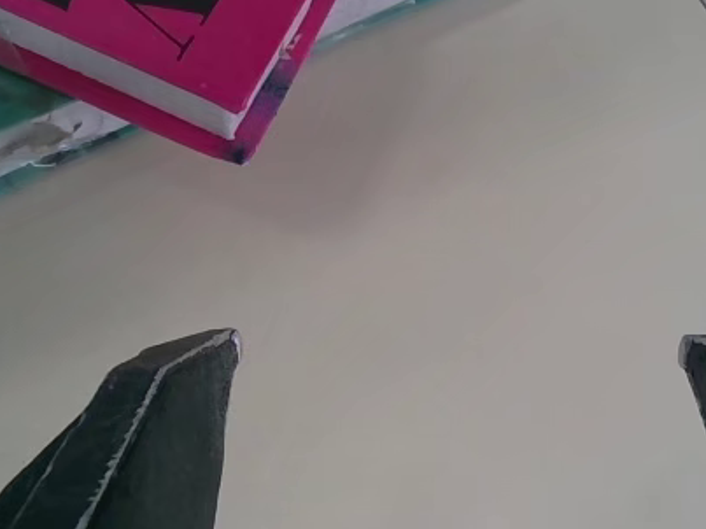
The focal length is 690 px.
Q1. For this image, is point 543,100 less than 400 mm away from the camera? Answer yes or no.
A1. yes

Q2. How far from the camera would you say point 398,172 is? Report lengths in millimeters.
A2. The depth is 231 mm.

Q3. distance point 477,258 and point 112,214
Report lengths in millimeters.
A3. That's roughly 114 mm.

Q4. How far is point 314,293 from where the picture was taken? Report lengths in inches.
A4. Roughly 8.4 in.

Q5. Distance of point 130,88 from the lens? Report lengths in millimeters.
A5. It's about 174 mm away.

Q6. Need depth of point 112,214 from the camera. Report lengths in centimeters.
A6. Roughly 20.9 cm.

